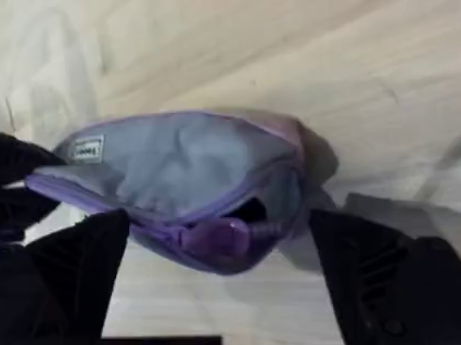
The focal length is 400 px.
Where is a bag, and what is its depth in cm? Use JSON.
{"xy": [197, 169], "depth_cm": 21.8}
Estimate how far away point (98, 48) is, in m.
0.36
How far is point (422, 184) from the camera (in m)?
0.20
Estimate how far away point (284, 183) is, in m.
0.21
